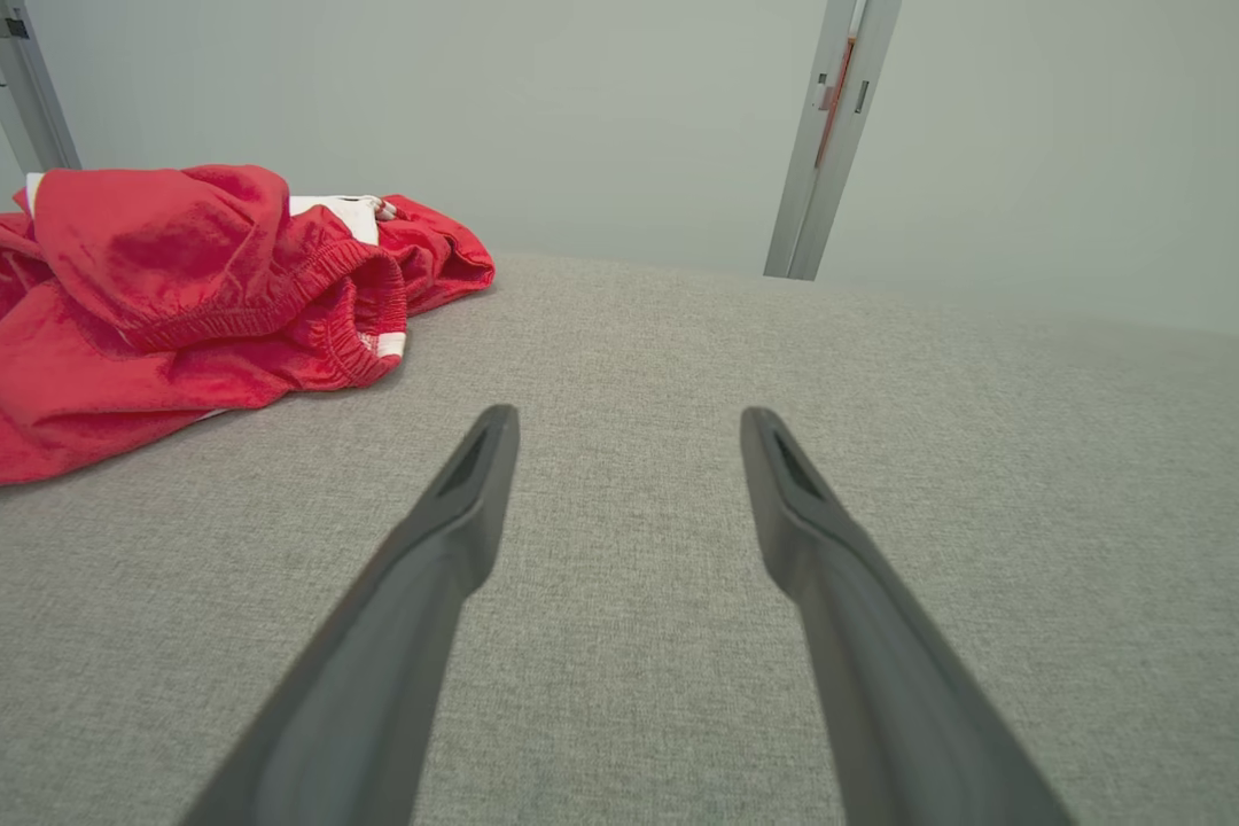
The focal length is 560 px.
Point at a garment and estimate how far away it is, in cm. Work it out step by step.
Pixel: (192, 294)
Endpoints: (123, 170), (195, 420)
Size in pixels = sqrt((195 - 123)^2 + (420 - 170)^2) = 260 px
Real size: about 12.1 cm
Distance from the camera = focal length * real size / size in pixels = 560 * 12.1 / 260 = 26.1 cm
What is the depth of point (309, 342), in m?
0.288
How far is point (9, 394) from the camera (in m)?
0.220
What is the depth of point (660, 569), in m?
0.216
